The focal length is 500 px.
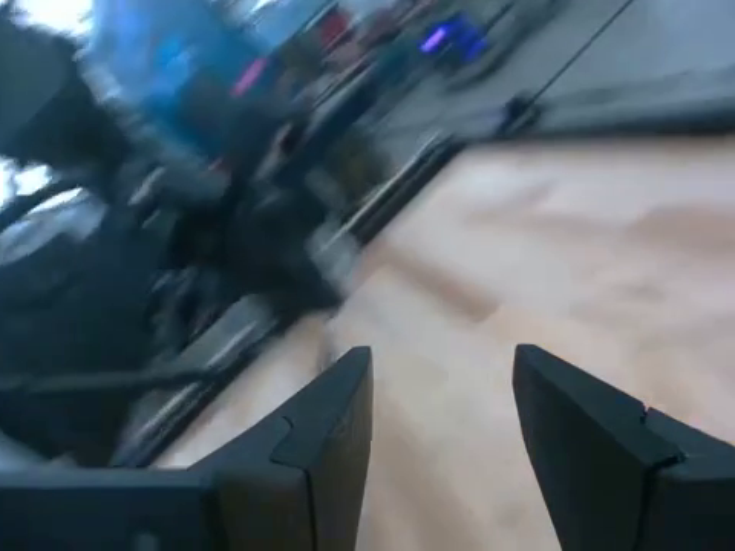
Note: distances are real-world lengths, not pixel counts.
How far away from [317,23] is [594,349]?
4.829 m

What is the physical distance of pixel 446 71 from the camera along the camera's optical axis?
4.762m

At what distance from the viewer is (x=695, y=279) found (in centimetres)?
28.3

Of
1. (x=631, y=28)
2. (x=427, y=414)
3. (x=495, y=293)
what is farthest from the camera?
(x=631, y=28)

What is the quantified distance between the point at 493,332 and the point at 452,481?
0.123 m

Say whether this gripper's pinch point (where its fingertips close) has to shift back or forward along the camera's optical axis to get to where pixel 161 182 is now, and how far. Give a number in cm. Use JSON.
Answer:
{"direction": "forward", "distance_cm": 16.7}

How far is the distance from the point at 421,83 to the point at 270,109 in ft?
16.266

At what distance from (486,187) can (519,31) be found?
15.511ft

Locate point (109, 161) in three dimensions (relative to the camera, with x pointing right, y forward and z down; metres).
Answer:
(-0.146, 0.290, -0.065)

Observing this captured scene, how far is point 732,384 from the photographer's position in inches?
8.90

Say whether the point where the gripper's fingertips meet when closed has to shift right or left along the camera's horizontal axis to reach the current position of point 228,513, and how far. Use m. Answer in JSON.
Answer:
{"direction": "left", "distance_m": 0.027}

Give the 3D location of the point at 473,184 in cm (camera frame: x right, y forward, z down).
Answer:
(13.7, 63.0, -11.7)

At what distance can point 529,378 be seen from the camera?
0.093 metres

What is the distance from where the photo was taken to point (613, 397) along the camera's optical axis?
0.248 feet

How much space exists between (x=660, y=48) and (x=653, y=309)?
9.425 ft

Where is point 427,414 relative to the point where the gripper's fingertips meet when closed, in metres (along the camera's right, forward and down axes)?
(0.029, 0.265, 0.086)

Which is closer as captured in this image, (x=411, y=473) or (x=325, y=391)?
(x=325, y=391)

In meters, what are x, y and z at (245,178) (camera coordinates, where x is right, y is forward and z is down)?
(-0.069, 0.289, -0.056)

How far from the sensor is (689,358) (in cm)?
25.2

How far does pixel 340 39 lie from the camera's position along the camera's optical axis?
4.586 metres

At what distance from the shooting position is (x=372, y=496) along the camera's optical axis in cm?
35.4

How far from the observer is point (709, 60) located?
211.2 cm

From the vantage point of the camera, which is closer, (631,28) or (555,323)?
(555,323)

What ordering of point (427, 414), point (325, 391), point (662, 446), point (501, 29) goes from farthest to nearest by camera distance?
point (501, 29)
point (427, 414)
point (325, 391)
point (662, 446)

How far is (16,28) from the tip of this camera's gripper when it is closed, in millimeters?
251

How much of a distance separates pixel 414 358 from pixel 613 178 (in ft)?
0.772

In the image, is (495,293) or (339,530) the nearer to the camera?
(339,530)
